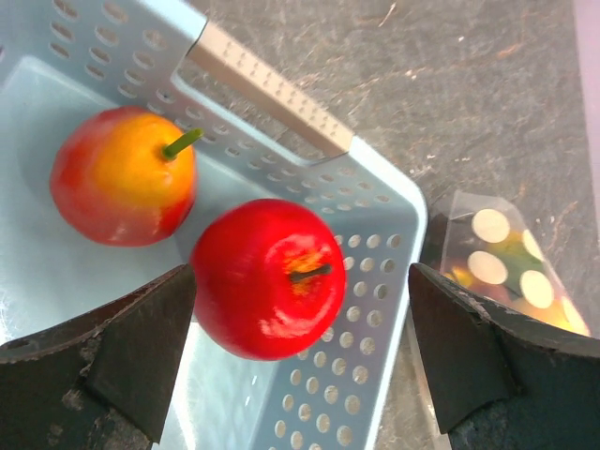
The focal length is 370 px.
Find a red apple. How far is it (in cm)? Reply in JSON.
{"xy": [267, 262], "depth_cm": 15.3}
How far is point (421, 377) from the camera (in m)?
0.33
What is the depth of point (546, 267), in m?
0.29
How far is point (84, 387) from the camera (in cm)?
7.4
